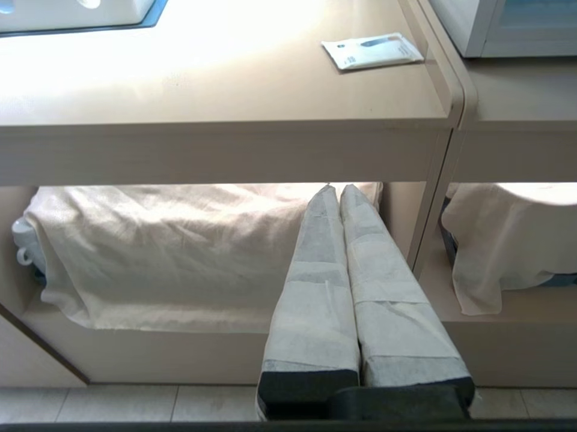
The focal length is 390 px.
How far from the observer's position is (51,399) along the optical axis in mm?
1134

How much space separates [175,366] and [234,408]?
0.704 feet

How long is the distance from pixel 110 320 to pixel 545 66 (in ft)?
2.961

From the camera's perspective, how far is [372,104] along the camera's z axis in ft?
1.521

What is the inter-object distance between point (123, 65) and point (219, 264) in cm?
40.0

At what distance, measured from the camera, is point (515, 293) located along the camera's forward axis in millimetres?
820

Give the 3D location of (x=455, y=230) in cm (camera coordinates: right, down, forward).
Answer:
(36.5, 3.2, 83.6)

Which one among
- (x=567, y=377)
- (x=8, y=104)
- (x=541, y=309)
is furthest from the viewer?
(x=567, y=377)

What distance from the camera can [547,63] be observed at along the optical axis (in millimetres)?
508

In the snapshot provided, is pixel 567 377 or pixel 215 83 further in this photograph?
pixel 567 377

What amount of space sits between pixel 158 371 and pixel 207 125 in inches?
32.42

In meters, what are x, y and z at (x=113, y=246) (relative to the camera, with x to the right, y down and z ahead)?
(-0.359, 0.064, 0.822)

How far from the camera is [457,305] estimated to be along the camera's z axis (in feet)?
2.671

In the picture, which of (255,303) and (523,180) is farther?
(255,303)

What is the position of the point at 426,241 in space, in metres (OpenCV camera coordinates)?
(0.220, 0.040, 0.612)

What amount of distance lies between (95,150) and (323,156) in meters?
0.284

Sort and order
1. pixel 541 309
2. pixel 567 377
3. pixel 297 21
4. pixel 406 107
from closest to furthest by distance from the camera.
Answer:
pixel 406 107, pixel 297 21, pixel 541 309, pixel 567 377

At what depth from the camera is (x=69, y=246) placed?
82.2cm

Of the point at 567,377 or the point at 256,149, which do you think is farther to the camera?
the point at 567,377

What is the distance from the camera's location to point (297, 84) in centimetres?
50.5

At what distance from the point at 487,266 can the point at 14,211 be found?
984mm

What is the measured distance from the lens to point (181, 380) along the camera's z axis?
3.606ft

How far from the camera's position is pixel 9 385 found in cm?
113.1
